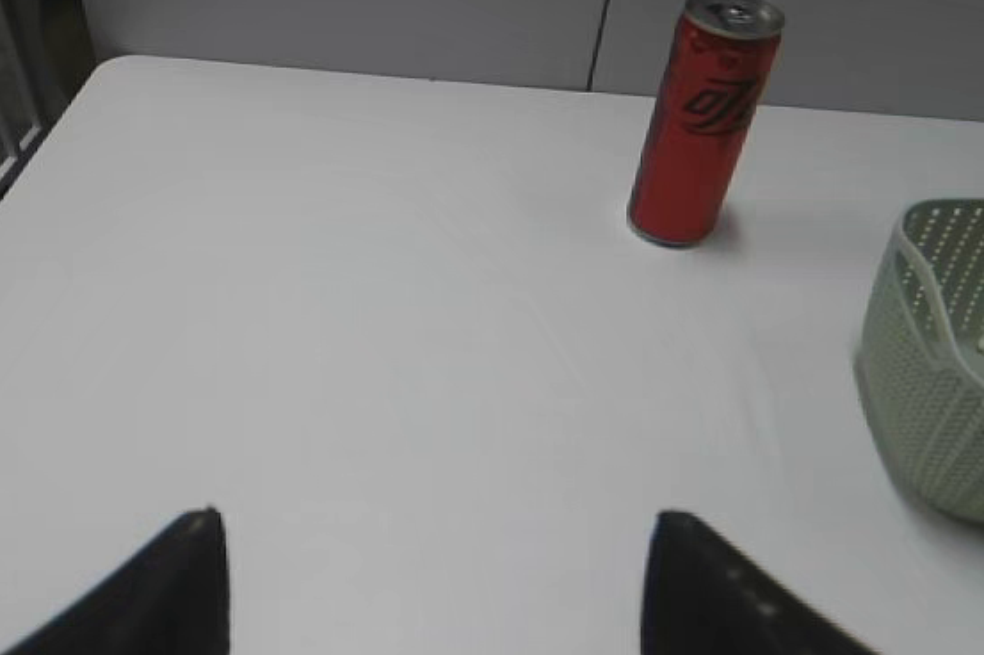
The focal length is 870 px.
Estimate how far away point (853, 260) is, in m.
0.543
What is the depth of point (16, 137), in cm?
145.5
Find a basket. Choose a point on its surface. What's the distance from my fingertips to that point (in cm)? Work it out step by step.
Where the fingertips would meet: pixel (431, 571), depth ≈ 12.0 cm
Basket: pixel (922, 347), depth ≈ 38.2 cm
Ahead = object depth - fingertip depth = 38.2 - 12.0 = 26.2 cm
Right of the fingertips ≈ 21.8 cm
Down from the fingertips ≈ -2.9 cm
Straight-line distance = √(ahead² + right² + down²) = √(26.2² + 21.8² + (-2.9)²) = 34.2 cm
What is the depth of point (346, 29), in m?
0.658
